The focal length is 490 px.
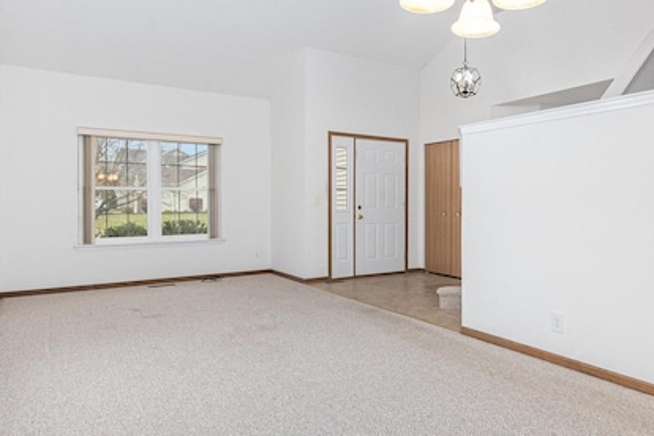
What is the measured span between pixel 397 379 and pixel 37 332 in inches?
126

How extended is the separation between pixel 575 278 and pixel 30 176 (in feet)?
19.5

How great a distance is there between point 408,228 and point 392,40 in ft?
8.98

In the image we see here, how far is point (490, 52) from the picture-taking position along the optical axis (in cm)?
614

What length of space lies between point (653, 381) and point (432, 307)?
2468 millimetres

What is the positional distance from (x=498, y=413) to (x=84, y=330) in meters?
3.55

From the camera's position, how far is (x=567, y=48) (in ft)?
16.8

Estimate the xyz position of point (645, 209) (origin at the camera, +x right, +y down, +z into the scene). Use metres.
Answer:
(1.86, -0.05, 2.66)

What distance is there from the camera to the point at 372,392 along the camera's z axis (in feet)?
9.31

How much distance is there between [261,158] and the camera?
744cm

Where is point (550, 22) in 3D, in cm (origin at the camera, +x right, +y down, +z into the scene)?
(256, -224, 530)

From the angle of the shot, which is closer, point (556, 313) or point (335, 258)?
point (556, 313)

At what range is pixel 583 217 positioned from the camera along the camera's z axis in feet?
9.77

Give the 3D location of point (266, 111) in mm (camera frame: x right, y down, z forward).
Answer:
(-885, -1605, 7434)

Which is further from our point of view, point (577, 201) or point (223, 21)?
point (223, 21)

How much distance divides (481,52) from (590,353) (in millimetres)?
4529

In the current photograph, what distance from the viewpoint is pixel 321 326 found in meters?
4.36

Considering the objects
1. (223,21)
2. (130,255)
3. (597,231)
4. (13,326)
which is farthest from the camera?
(130,255)

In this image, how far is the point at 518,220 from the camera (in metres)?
3.42

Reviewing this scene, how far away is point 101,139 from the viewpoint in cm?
651

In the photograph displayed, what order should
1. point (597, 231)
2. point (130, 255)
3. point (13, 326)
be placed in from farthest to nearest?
point (130, 255) → point (13, 326) → point (597, 231)

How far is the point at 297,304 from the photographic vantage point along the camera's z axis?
5.29 meters
